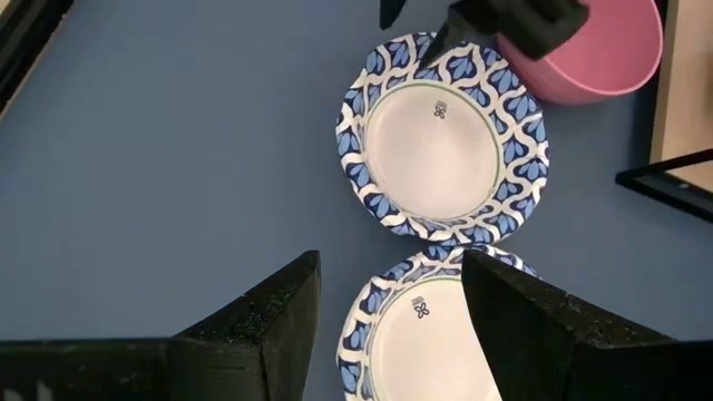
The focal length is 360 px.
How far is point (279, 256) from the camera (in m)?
0.286
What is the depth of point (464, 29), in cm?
24.7
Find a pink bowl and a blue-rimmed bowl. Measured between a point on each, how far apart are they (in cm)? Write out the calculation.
Pink bowl: at (603, 65), depth: about 35.5 cm
Blue-rimmed bowl: at (443, 150), depth: about 33.8 cm
Offset in the image plane: about 18.6 cm
Depth offset = 35.5 - 33.8 = 1.7 cm
Distance = sqrt(offset in the image plane^2 + depth offset^2) = sqrt(18.6^2 + 1.7^2) = 18.7 cm
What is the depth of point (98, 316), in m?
0.250
